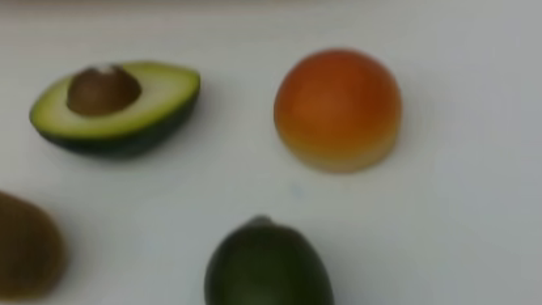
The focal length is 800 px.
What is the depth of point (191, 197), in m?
0.42
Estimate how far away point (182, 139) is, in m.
0.44
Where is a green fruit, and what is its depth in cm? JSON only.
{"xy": [267, 284], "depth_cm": 32.7}
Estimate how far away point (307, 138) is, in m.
0.40
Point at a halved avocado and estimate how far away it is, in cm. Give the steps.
Location: (148, 96)
Opposite edges: (33, 108), (193, 108)
Span in the image = 193 - 33 = 160 px
Real span ~ 8.2 cm
Depth = focal length * real span / span in the image = 800 * 8.2 / 160 = 41.0 cm
